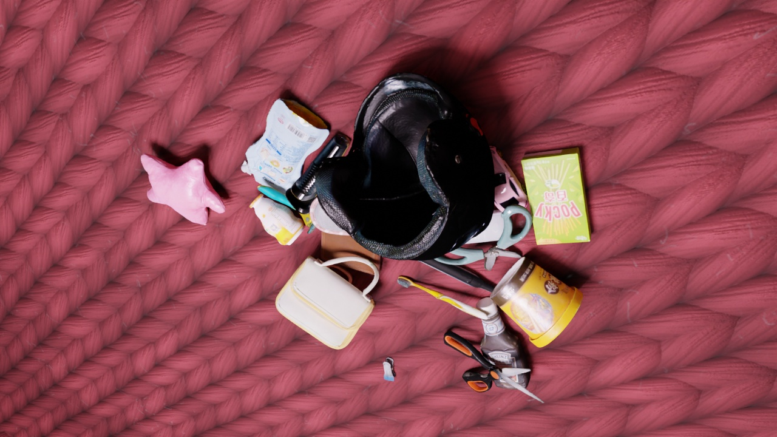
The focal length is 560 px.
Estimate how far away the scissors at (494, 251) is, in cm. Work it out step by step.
Edges: (449, 264), (526, 208)
Actual size across the view ~ 15.8 cm
Size in the image = sqrt((526 - 449)**2 + (264 - 208)**2) = 95 px
Distance from the camera = focal length * actual size / size in the image = 560 * 15.8 / 95 = 93.1 cm
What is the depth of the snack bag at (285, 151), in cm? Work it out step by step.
Edges: (309, 109), (259, 184)
Actual size across the view ~ 16.2 cm
Size in the image = sqrt((309 - 259)**2 + (184 - 109)**2) = 90 px
Distance from the camera = focal length * actual size / size in the image = 560 * 16.2 / 90 = 100.8 cm
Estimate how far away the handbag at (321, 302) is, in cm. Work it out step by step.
Edges: (367, 259), (313, 337)
Actual size across the view ~ 17.9 cm
Size in the image = sqrt((367 - 313)**2 + (337 - 259)**2) = 95 px
Distance from the camera = focal length * actual size / size in the image = 560 * 17.9 / 95 = 105.5 cm
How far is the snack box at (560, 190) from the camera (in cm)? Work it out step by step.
Edges: (549, 151), (562, 243)
Actual size across the view ~ 14.9 cm
Size in the image = sqrt((562 - 549)**2 + (243 - 151)**2) = 93 px
Distance from the camera = focal length * actual size / size in the image = 560 * 14.9 / 93 = 89.7 cm
